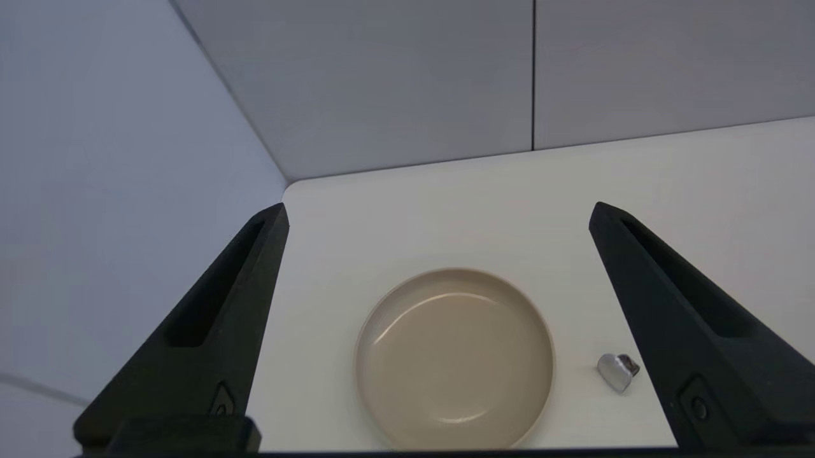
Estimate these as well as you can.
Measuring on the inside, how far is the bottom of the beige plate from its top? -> 0.02 m
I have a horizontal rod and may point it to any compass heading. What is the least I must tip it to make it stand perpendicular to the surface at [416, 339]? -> 88°
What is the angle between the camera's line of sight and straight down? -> 41°
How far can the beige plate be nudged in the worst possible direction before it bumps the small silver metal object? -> 0.04 m
